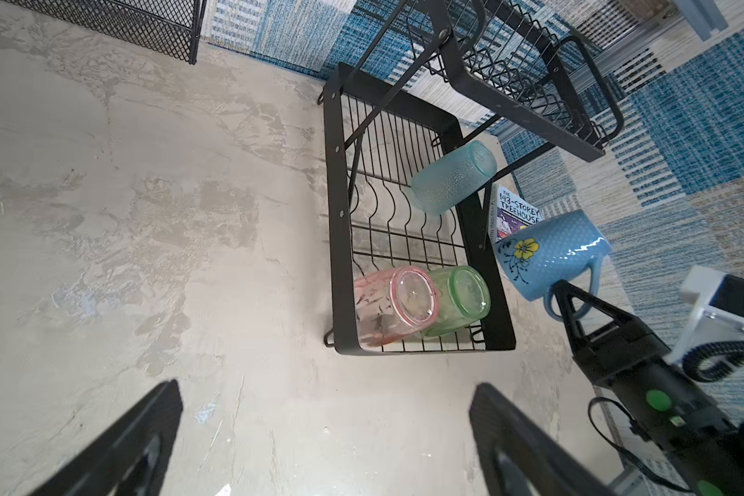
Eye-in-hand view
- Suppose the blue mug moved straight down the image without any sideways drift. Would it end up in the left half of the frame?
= no
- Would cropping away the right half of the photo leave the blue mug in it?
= no
